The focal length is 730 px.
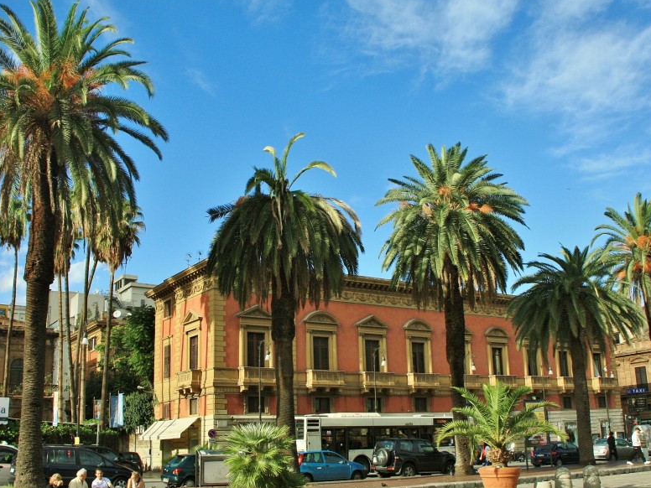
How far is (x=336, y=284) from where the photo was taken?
2752 centimetres

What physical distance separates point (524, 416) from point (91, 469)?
1367cm

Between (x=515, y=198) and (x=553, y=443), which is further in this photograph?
(x=553, y=443)

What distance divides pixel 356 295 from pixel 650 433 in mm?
18377

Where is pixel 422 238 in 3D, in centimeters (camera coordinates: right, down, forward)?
(377, -21, 2845)

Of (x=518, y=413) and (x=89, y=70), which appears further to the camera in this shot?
(x=89, y=70)

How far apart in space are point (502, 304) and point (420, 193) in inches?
1012

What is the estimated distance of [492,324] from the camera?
51.4m

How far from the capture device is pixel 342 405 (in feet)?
142

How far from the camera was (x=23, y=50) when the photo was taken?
22.8m

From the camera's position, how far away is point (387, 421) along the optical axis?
36166 mm

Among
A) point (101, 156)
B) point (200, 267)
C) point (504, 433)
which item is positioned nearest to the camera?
point (504, 433)

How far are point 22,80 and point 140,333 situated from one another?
3083 cm

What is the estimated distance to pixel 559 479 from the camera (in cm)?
1921

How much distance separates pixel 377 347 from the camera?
150 ft

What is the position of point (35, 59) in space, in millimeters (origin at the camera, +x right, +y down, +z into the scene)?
(-8826, -5607, 22646)

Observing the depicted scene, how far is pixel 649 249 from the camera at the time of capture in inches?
1424

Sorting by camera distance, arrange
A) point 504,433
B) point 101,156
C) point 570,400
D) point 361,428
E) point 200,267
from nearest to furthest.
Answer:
point 504,433 < point 101,156 < point 361,428 < point 200,267 < point 570,400

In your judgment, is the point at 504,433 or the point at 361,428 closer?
the point at 504,433

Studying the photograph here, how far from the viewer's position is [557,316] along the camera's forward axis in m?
30.7

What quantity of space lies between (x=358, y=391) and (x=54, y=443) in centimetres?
1749

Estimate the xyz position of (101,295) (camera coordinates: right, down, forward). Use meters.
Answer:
(-22.94, 5.29, 75.55)

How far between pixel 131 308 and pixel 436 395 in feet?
85.0
